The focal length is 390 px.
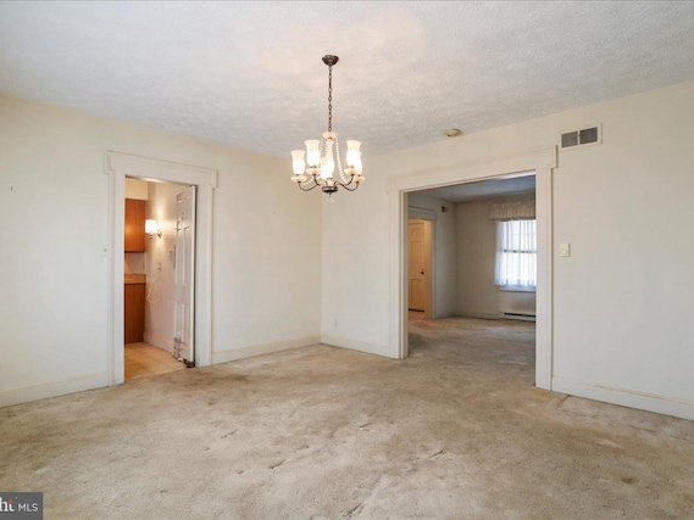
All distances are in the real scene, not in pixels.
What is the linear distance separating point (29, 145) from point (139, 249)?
268 centimetres

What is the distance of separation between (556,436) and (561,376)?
1100 mm

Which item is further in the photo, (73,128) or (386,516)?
(73,128)

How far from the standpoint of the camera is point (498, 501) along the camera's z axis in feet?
6.72

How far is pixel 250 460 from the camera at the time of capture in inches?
96.9

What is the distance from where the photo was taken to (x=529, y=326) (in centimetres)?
743

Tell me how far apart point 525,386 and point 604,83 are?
278 centimetres

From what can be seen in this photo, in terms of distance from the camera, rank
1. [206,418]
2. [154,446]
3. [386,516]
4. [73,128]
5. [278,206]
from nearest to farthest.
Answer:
[386,516]
[154,446]
[206,418]
[73,128]
[278,206]

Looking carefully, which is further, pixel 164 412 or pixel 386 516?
pixel 164 412

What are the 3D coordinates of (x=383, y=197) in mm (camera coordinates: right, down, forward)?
(485, -826, 5232)

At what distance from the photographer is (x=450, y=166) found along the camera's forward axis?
453 centimetres

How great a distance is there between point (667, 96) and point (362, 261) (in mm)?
3549

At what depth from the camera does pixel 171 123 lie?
4035mm

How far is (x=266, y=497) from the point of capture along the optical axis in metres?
2.09

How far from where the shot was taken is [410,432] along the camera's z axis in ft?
9.38

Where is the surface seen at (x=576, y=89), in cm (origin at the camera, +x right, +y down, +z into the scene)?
(188, -140, 323)

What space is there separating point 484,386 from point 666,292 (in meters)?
1.73

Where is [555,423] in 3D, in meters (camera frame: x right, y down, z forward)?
(1.60, 1.25, 3.02)

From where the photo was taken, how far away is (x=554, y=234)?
379 cm

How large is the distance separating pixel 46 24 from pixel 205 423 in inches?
111

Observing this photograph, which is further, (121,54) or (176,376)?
(176,376)

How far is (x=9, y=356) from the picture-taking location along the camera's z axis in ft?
11.1

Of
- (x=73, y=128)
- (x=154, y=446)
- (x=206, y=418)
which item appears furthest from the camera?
(x=73, y=128)
